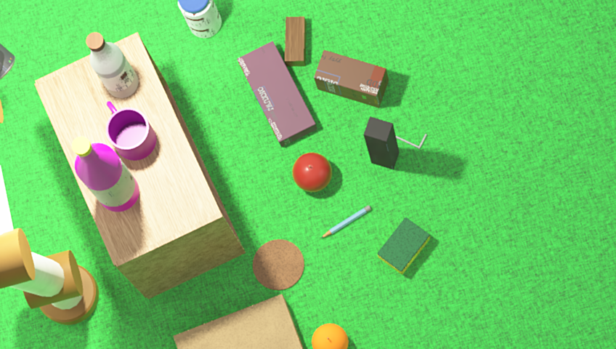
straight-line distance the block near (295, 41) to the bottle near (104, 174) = 0.7 m
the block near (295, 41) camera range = 3.6 m
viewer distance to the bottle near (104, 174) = 3.1 m
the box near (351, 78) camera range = 3.5 m
